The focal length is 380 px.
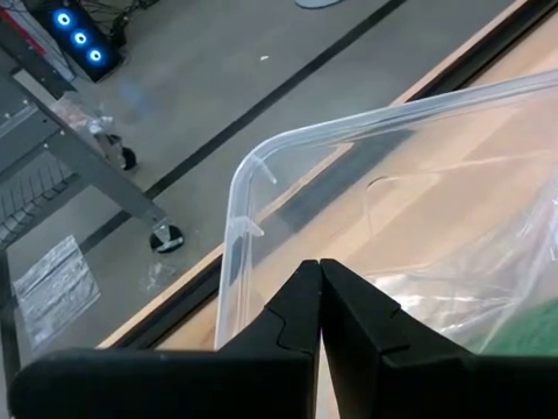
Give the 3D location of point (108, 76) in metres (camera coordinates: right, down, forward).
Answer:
(-1.174, -0.917, 2.578)

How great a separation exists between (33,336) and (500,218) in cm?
175.0

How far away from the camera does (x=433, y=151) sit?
32.2 cm

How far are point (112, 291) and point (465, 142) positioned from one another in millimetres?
1453

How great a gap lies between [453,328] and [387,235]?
0.09 metres

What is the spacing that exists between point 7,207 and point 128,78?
157.7cm

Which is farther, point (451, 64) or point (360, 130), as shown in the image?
point (451, 64)

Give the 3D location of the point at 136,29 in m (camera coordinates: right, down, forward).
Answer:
(-1.071, -1.351, 2.818)

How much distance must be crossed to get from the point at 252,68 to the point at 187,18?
979mm

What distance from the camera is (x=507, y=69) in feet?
1.19

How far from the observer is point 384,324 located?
0.07 meters

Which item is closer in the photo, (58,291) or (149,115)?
(58,291)

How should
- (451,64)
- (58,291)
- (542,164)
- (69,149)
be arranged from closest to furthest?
(542,164) < (451,64) < (69,149) < (58,291)

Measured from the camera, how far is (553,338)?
24.0cm

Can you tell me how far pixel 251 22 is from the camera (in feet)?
7.37

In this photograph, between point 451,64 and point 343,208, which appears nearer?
point 343,208

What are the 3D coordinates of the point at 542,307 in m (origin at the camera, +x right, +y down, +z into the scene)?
(0.177, 0.066, 0.251)

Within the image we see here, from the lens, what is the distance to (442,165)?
0.32m

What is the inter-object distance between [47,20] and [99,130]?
1.55m

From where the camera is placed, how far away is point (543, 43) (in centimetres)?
36.5

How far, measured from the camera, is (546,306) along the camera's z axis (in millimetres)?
251

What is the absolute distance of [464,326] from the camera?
26.1 centimetres

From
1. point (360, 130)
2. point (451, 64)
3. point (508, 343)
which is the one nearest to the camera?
point (360, 130)
